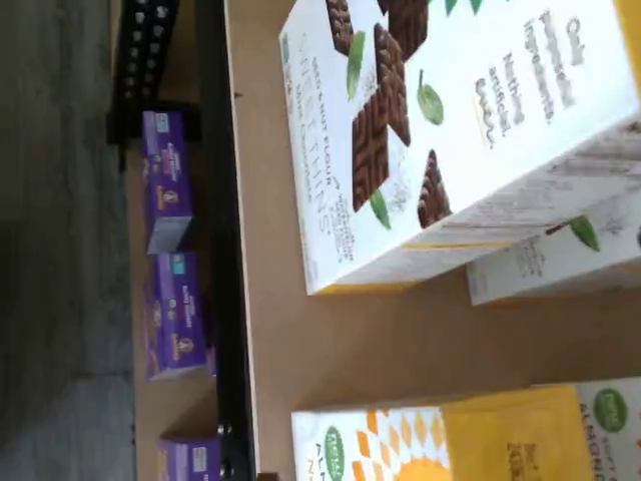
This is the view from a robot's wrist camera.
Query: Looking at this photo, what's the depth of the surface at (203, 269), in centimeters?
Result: The surface at (203, 269) sits about 95.1 cm away.
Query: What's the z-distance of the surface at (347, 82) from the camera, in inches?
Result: 9.4 in, roughly.
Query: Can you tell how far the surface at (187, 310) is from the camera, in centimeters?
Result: About 72.0 cm from the camera.
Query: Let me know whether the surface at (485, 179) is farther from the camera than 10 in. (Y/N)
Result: N
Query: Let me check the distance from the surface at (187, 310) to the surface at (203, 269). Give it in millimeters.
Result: That's roughly 237 mm.
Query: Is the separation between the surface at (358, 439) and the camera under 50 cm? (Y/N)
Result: Y
